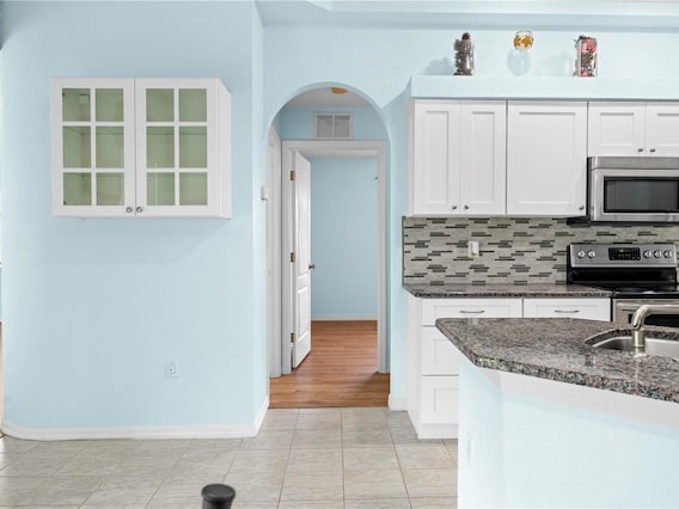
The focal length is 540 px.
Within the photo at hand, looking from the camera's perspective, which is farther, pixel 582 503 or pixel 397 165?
pixel 397 165

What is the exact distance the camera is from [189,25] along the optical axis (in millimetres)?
3231

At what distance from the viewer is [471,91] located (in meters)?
3.36

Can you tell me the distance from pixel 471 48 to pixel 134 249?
2.47 metres

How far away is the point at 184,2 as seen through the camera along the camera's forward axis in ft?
10.5

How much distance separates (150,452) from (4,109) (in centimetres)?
220

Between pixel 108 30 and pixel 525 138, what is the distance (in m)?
2.63

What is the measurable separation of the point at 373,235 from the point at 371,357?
2977mm

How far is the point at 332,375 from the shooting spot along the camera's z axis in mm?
4731

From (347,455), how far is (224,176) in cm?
171

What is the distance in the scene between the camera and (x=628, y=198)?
3.40m

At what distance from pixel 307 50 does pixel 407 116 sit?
815 mm

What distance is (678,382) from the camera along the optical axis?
3.90 feet

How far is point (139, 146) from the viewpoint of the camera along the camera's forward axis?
9.71ft

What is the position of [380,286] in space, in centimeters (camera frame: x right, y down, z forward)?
(35, 27, 458)

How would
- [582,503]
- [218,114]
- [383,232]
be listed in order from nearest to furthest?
[582,503]
[218,114]
[383,232]

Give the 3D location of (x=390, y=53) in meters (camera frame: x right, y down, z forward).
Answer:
(0.35, -1.38, 3.69)

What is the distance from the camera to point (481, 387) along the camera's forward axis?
67.7 inches

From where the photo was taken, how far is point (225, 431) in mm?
3258

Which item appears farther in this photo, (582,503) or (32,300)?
(32,300)

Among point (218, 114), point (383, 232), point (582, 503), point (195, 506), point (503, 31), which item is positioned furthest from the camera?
point (383, 232)

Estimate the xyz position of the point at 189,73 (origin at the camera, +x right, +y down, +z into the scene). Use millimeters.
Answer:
(-904, -1091, 3248)

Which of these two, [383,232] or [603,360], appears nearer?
[603,360]
